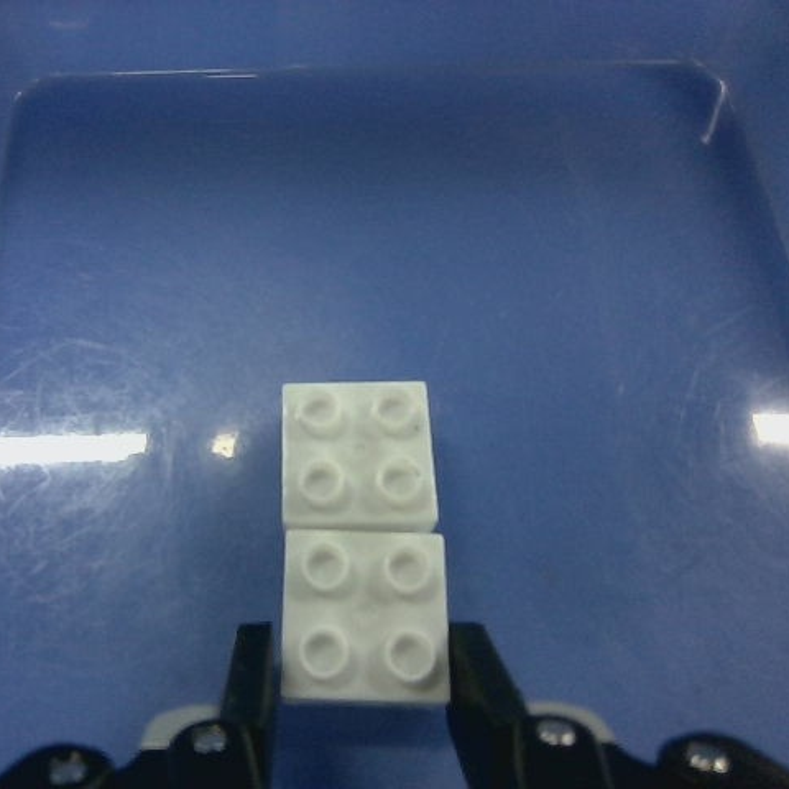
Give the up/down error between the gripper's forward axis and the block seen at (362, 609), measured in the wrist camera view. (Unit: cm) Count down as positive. -1.8
